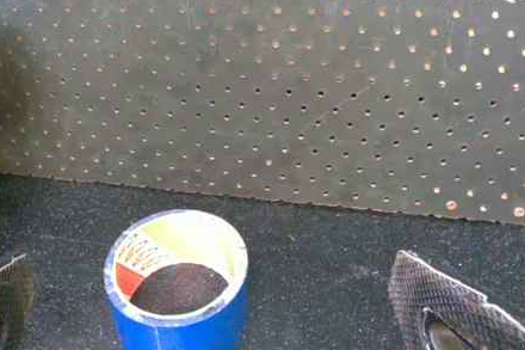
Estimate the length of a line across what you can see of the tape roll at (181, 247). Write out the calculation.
Real size ~ 8.4 cm
Opposite edges: (104, 280), (245, 280)
Size in the image = 245 - 104 = 141 px
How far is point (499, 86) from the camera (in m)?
0.29
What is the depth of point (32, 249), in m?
0.32
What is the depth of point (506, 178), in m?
0.31
